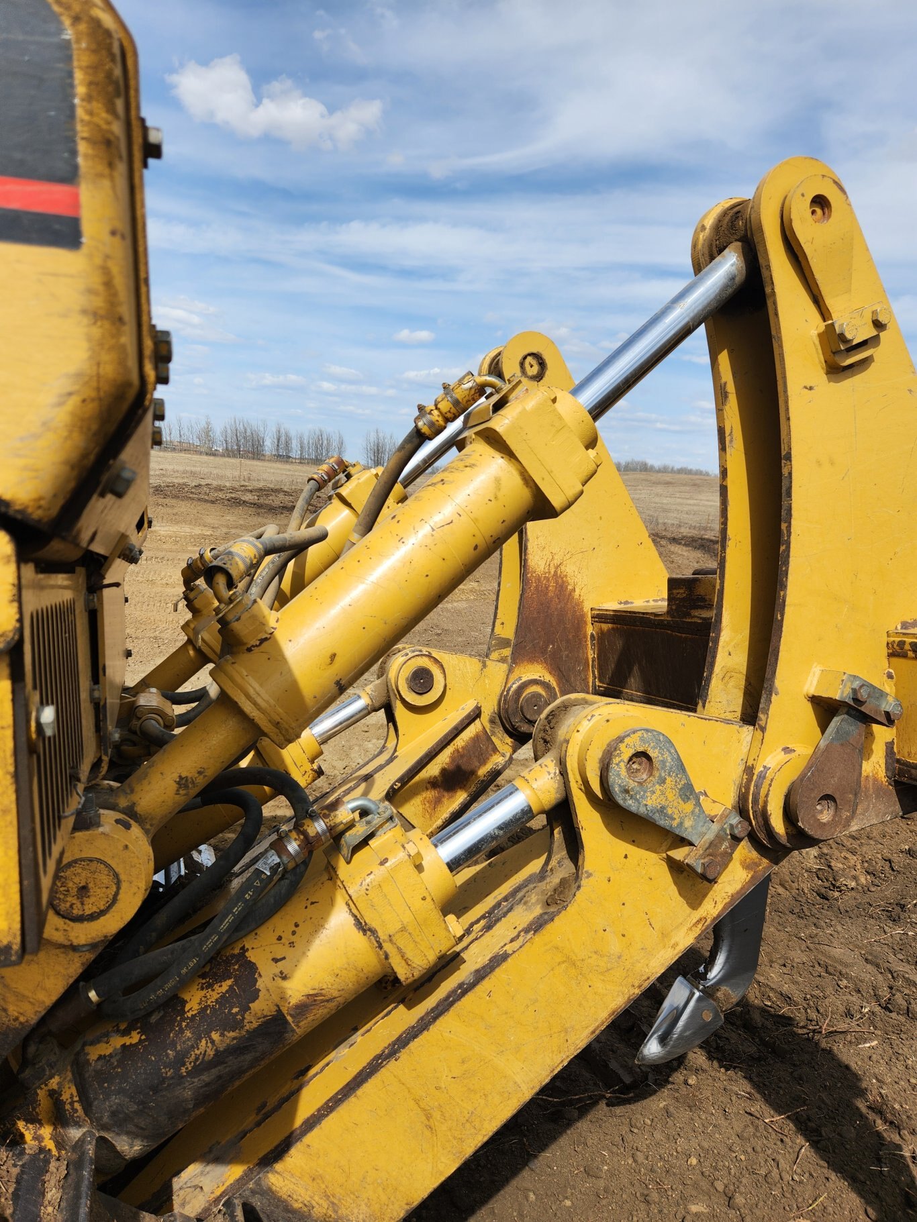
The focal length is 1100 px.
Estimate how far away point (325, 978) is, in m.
1.807
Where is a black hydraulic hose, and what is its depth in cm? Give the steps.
Pixel: (196, 949)
Edges: (115, 1019), (281, 868)
Apparent size = √((281 - 115)² + (1019 - 868)²) = 224 px
Actual size ≈ 36.5 cm
Depth = focal length · actual size / apparent size = 1100 · 36.5 / 224 = 179.2 cm
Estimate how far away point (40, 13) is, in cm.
128.5
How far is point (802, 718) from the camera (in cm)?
209.2
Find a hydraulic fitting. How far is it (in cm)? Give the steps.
Pixel: (452, 402)
Edges: (416, 428), (498, 378)
Apparent size = √((498 - 416)² + (428 - 378)²) = 96 px
Actual size ≈ 18.4 cm
Depth = focal length · actual size / apparent size = 1100 · 18.4 / 96 = 210.8 cm
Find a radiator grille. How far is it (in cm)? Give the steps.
Pixel: (68, 720)
Edges: (44, 874), (61, 600)
Apparent size = √((61 - 44)² + (874 - 600)²) = 275 px
Actual size ≈ 37.3 cm
Depth = focal length · actual size / apparent size = 1100 · 37.3 / 275 = 149.2 cm
